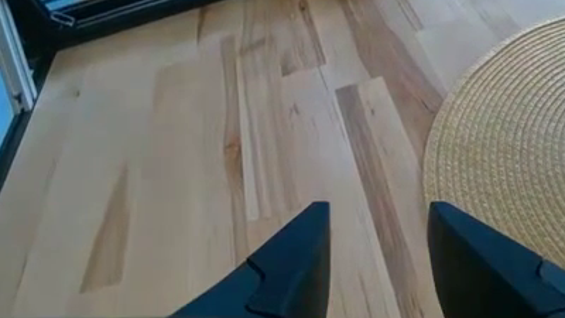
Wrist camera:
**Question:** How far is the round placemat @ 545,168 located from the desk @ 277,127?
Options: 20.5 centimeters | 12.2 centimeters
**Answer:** 20.5 centimeters

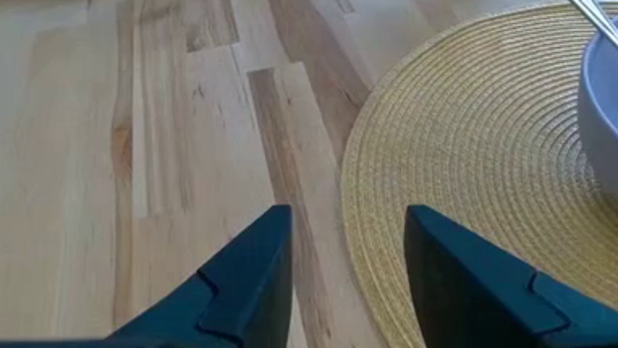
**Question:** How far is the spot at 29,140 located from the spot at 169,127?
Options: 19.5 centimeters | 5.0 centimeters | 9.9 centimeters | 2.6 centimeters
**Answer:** 9.9 centimeters

